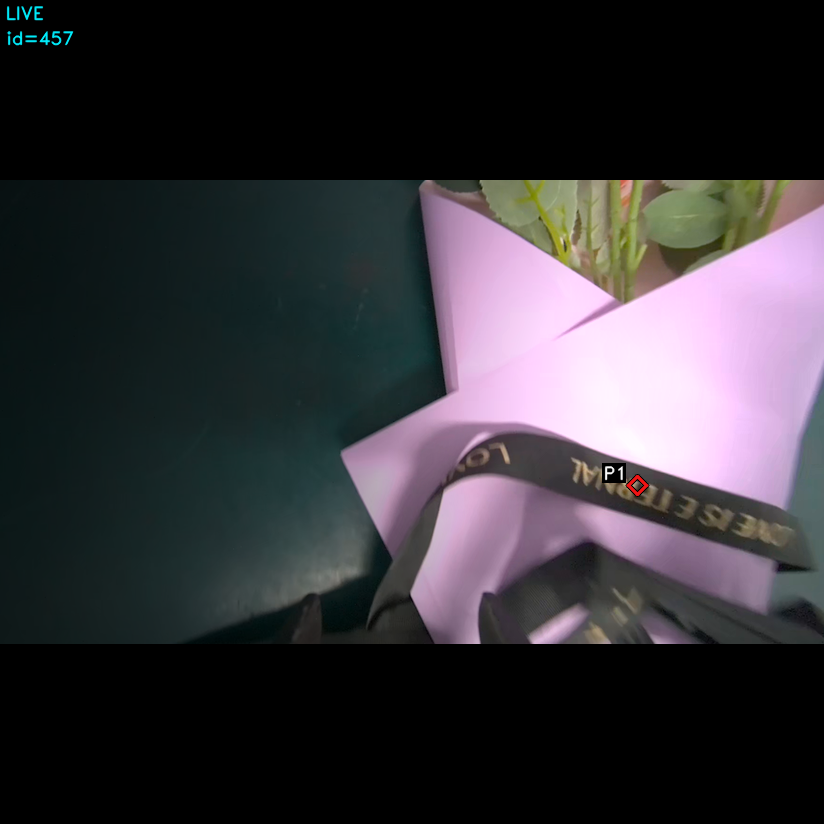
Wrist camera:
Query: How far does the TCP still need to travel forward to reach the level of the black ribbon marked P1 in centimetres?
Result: 6.8
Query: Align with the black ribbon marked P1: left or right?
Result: right
